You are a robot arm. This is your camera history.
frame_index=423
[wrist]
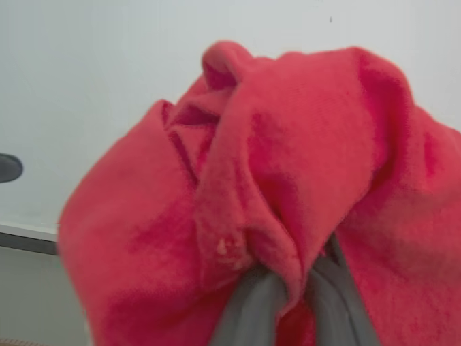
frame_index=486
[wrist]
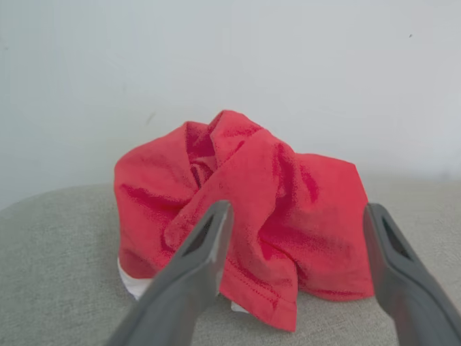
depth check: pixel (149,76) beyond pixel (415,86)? No
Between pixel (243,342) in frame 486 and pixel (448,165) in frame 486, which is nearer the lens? Pixel (243,342) in frame 486
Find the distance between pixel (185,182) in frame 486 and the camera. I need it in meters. ~0.180 metres
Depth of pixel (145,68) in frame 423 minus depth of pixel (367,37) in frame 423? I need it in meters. ~0.091 metres
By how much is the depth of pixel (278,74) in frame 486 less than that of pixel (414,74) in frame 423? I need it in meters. 0.081 metres
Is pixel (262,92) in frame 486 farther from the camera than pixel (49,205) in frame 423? No
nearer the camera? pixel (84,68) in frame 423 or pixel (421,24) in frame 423 Pixel (421,24) in frame 423
